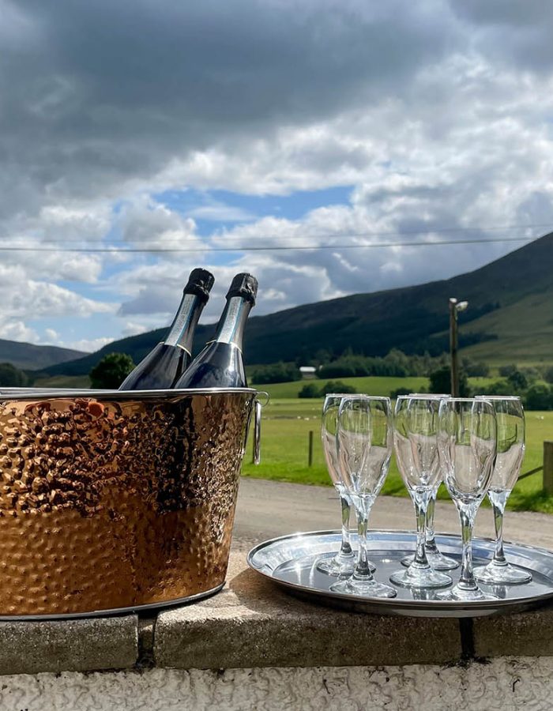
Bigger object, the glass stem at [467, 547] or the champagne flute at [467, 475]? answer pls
The champagne flute

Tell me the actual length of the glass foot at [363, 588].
0.064 m

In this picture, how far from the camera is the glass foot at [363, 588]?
1.031 m

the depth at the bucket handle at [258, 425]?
1.129 m

